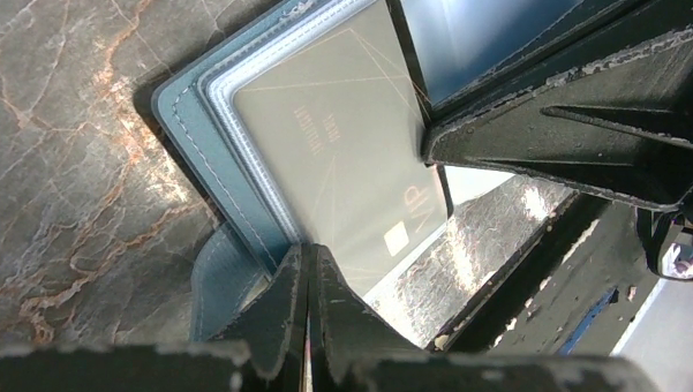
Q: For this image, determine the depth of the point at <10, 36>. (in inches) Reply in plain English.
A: From where the picture was taken, the point at <10, 36> is about 4 in away.
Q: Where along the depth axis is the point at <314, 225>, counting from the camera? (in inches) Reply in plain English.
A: The distance between the lens and the point at <314, 225> is 6 in.
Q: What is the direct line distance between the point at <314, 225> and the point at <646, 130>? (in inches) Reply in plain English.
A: The distance from the point at <314, 225> to the point at <646, 130> is 4 in.
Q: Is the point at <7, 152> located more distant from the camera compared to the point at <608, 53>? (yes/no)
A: No.
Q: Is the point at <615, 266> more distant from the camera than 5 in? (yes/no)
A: Yes.
